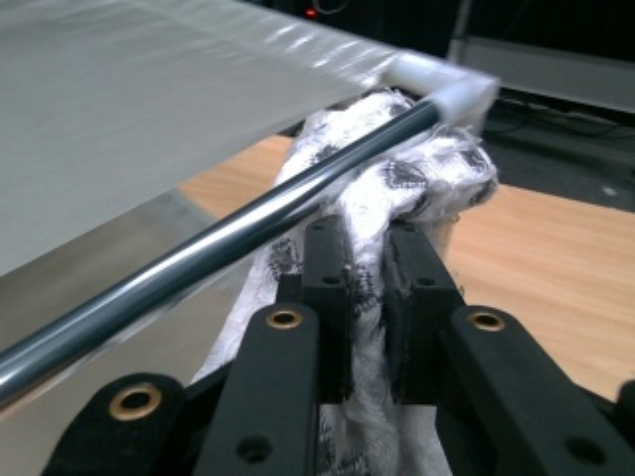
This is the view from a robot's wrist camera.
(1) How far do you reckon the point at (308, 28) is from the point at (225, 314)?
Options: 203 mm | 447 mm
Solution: 203 mm
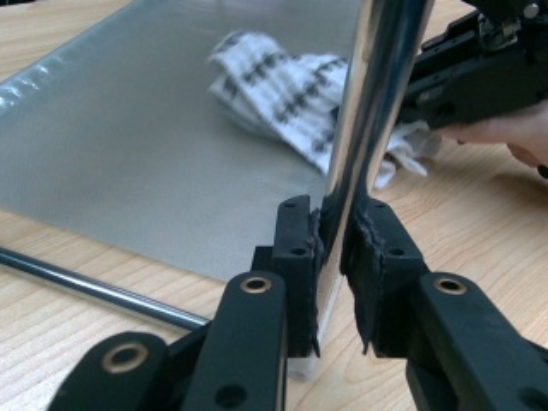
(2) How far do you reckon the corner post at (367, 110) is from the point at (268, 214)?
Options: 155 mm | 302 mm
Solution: 155 mm
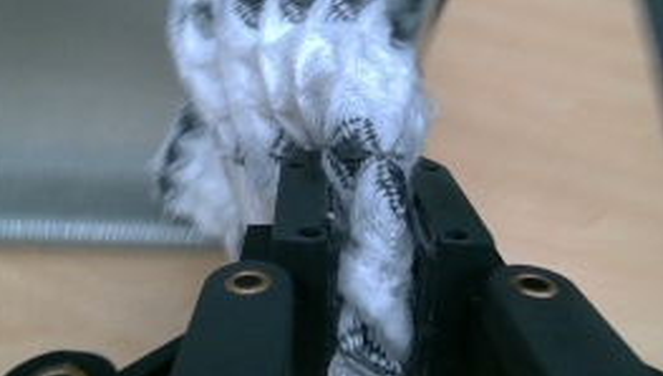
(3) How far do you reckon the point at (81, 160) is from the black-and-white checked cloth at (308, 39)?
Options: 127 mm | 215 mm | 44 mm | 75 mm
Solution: 127 mm
